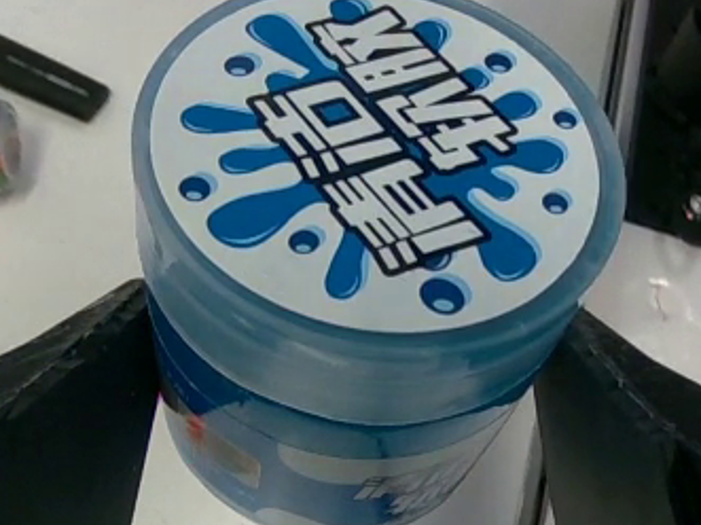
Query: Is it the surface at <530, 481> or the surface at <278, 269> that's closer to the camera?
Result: The surface at <278, 269>
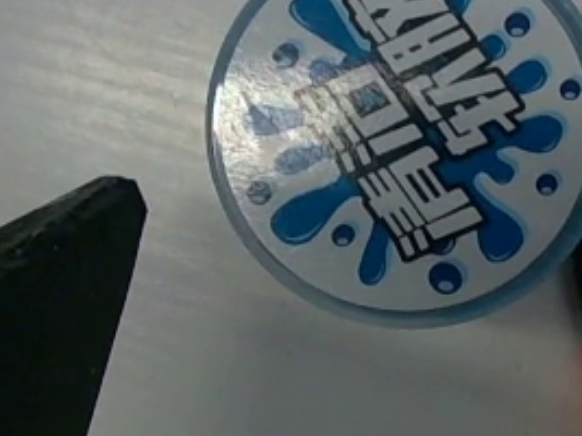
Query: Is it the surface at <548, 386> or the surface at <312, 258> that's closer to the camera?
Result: The surface at <312, 258>
